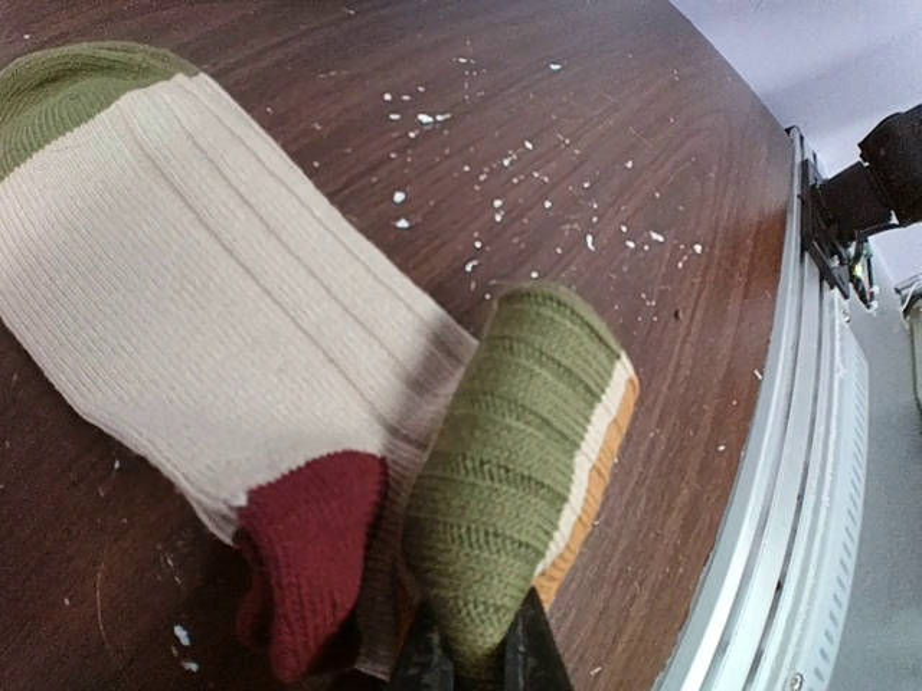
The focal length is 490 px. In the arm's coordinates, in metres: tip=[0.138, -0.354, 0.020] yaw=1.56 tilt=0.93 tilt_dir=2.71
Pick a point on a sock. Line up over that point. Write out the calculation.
Sock: at (206, 310)
Spot straight below the gripper: (478, 606)
Offset right in the picture: about -0.063 m
Offset up in the picture: about 0.059 m
Picture right, in the arm's axes = (cos(yaw), sin(yaw)) = (cos(1.56), sin(1.56)) = (0.011, 1.000)
Picture up, in the arm's axes = (-sin(yaw), cos(yaw)) = (-1.000, 0.011)
Move = offset right * picture right + offset up * picture up = -0.063 * (0.011, 1.000) + 0.059 * (-1.000, 0.011) = (-0.060, -0.062) m
Goal = tip + move = (0.138, -0.354) + (-0.060, -0.062) = (0.078, -0.416) m
Distance to move = sqrt((-0.060)^2 + (-0.062)^2) = 0.086 m
Lined up already (within 0.02 m)? 0.086 >= 0.02, so no
